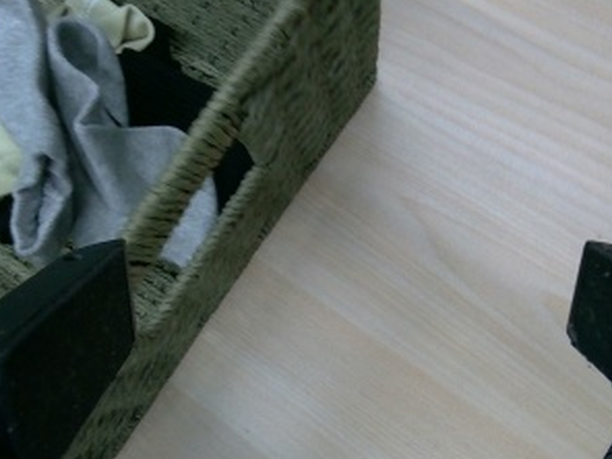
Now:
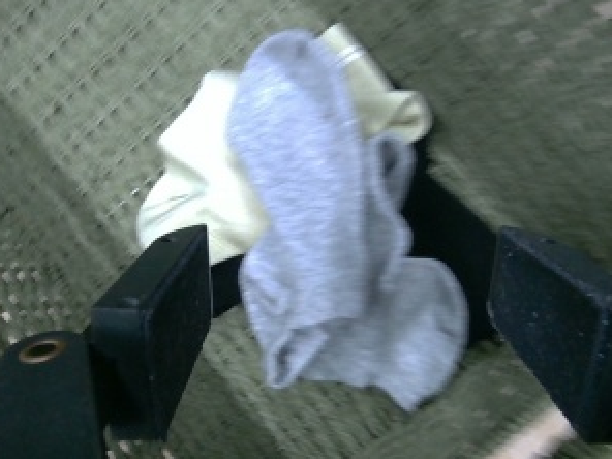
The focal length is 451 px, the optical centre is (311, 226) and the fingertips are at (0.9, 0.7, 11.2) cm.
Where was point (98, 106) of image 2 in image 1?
out of view
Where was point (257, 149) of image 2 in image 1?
out of view
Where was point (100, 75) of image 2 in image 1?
out of view
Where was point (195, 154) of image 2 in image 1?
out of view
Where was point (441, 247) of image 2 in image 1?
[184, 118]
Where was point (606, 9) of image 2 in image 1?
out of view
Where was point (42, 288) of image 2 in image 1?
out of view
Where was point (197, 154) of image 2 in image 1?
out of view
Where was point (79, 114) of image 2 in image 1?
out of view
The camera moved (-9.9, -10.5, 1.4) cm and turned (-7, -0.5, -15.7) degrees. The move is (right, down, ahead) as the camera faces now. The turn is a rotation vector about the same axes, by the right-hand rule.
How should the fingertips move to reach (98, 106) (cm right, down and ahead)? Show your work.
Same point in image 1: out of view, so can't triangulate
Estimated depth: about 25.7 cm
Right of the camera = (x - centre x) * depth / focal length = (98 - 311) * 25.7 / 451 = -12.1 cm
Down from the camera = (y - centre y) * depth / focal length = (106 - 226) * 25.7 / 451 = -6.8 cm
Offset = (right, down, depth) - fingertips = (-12.1, -6.8, 25.7) - (0.9, 0.7, 11.2) = (-13.0, -7.5, 14.5) cm
Between the fingers? no
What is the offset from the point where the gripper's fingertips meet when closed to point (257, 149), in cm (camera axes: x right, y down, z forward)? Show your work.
Same point in image 1: out of view, so can't triangulate
Estimated depth: about 18.6 cm
Right of the camera = (x - centre x) * depth / focal length = (257 - 311) * 18.6 / 451 = -2.2 cm
Down from the camera = (y - centre y) * depth / focal length = (149 - 226) * 18.6 / 451 = -3.2 cm
Offset = (right, down, depth) - fingertips = (-2.2, -3.2, 18.6) - (0.9, 0.7, 11.2) = (-3.1, -3.9, 7.4) cm
Between the fingers? no
